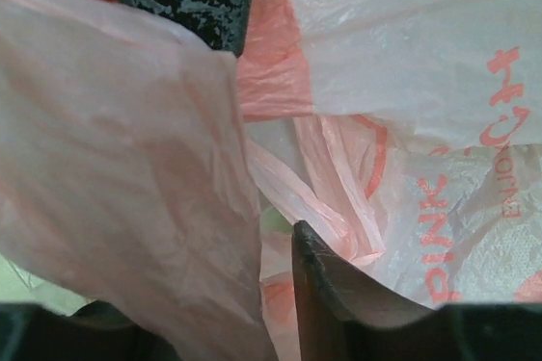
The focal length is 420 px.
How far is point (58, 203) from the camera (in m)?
0.069
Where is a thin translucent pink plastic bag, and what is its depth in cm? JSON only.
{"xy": [40, 104], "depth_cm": 6.3}
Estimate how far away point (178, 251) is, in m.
0.078
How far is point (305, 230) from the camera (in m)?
0.126
